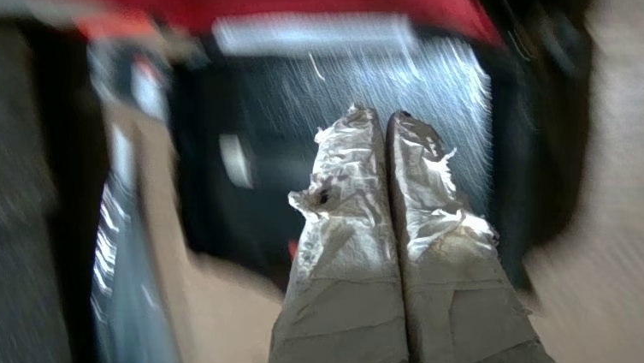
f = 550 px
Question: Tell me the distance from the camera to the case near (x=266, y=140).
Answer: About 48.1 cm.

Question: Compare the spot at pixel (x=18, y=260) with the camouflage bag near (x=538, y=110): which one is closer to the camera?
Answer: The camouflage bag near (x=538, y=110).

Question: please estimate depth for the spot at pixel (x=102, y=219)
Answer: About 84.1 cm.

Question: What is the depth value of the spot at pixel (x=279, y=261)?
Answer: About 50.9 cm.

